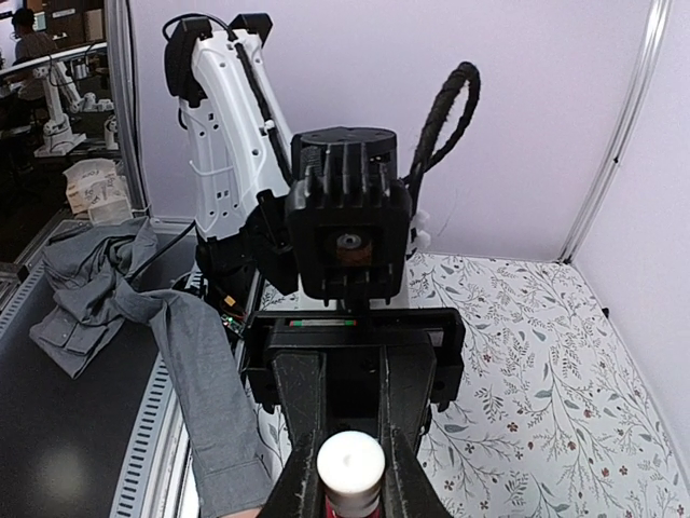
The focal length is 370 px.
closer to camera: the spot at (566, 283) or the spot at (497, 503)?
spot at (497, 503)
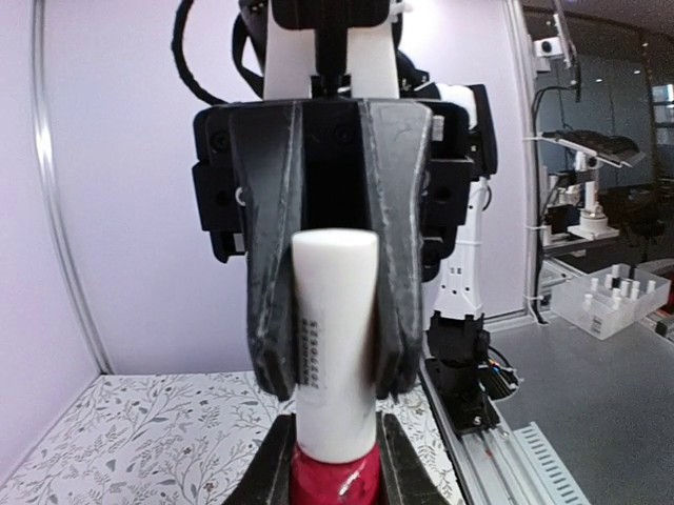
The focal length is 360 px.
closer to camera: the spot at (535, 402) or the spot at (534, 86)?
spot at (535, 402)
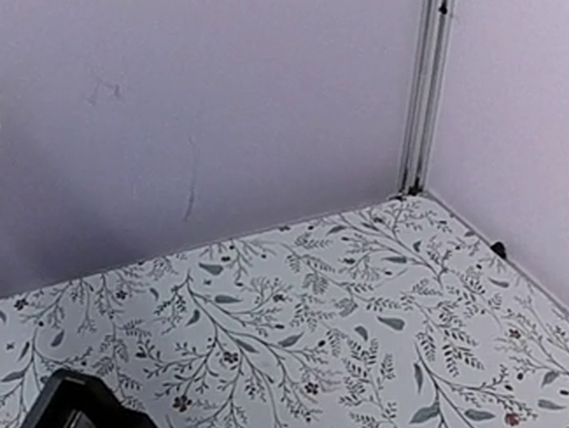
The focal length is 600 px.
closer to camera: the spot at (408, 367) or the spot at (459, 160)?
spot at (408, 367)
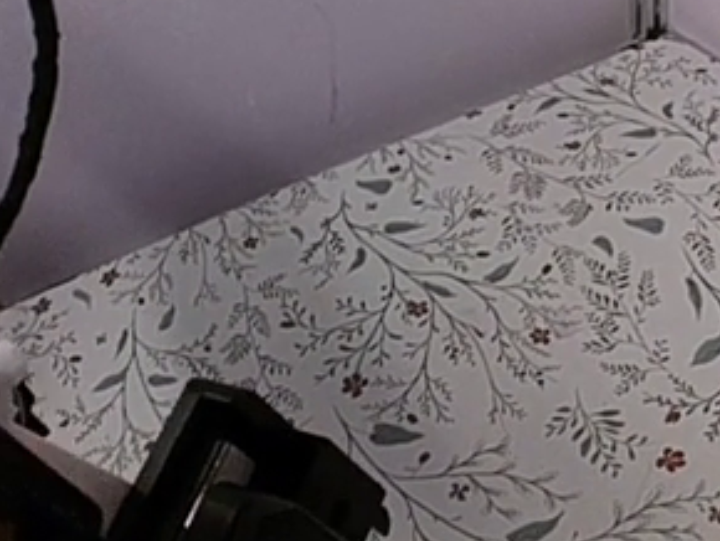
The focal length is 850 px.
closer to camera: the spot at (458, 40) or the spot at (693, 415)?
spot at (693, 415)
